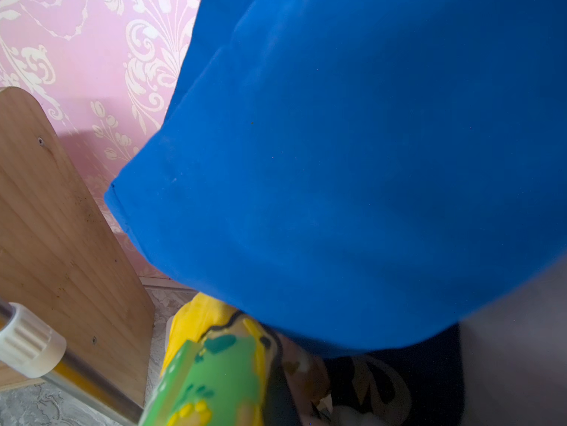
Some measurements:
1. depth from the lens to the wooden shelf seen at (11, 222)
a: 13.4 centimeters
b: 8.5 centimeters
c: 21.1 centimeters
c
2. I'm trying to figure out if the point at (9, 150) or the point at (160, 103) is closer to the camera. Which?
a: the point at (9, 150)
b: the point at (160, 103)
a
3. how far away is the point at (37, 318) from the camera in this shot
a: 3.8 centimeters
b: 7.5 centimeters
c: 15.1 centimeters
c
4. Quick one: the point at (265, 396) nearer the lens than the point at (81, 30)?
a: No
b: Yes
b
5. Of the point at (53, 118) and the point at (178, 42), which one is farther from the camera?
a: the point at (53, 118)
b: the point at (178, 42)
a
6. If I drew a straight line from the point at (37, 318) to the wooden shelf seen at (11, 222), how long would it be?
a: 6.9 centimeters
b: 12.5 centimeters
b
